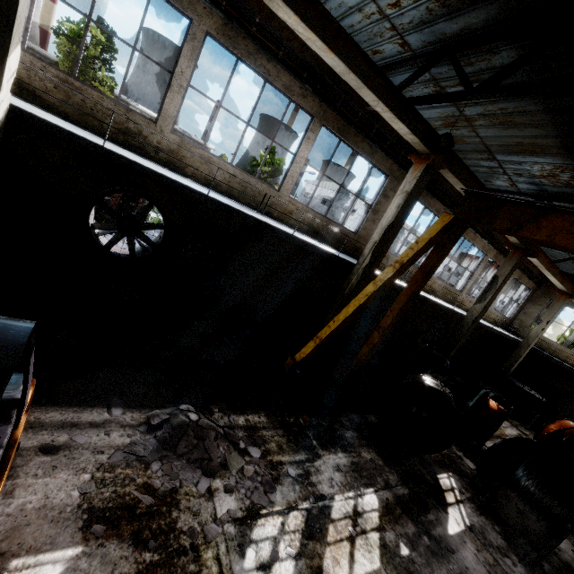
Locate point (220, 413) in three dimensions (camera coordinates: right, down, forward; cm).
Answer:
(-149, 281, 641)

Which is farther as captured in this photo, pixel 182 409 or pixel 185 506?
pixel 182 409

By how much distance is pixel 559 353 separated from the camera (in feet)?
65.6

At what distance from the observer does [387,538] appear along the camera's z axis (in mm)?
5523

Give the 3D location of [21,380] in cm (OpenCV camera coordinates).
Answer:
(-334, 118, 360)

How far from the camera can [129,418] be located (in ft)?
17.2

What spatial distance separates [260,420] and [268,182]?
2350cm

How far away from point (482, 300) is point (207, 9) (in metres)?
14.9

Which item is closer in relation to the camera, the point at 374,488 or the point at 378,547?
the point at 378,547

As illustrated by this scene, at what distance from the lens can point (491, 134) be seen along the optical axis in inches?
361

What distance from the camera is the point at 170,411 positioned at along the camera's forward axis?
5.65 metres

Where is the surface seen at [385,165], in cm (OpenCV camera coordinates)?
(386, -478, 1129)

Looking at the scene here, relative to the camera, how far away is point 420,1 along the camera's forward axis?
19.6 feet

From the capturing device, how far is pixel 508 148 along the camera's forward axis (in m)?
9.40

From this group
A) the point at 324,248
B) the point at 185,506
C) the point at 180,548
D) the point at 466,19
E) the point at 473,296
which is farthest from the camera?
the point at 473,296

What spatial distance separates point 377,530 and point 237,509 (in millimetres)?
2925

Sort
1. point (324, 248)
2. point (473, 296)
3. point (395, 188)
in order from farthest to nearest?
point (473, 296), point (395, 188), point (324, 248)

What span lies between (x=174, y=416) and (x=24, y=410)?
97.5 inches

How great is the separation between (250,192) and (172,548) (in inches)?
345

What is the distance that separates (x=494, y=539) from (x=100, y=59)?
1155 inches

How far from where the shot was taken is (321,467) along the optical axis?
20.9 ft

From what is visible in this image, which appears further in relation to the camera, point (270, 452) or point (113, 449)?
point (270, 452)

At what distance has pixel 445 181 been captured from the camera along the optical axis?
1301 centimetres
